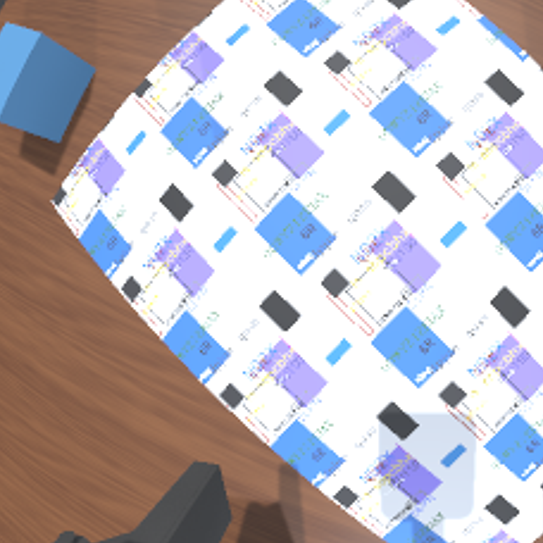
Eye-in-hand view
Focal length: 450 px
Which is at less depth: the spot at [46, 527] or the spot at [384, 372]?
The spot at [384, 372].
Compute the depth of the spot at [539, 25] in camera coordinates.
Roughly 6.3 inches.
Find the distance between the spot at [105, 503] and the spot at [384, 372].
Roughly 6.8 inches.
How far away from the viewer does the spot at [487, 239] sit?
Roughly 6.6 inches.
